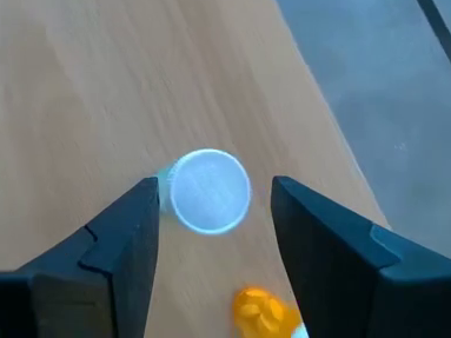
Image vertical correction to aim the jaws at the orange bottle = down
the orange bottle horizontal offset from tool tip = 0.026 meters right
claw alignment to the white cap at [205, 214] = 0.005 meters left; 0.007 meters down
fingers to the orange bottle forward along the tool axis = 0.032 meters
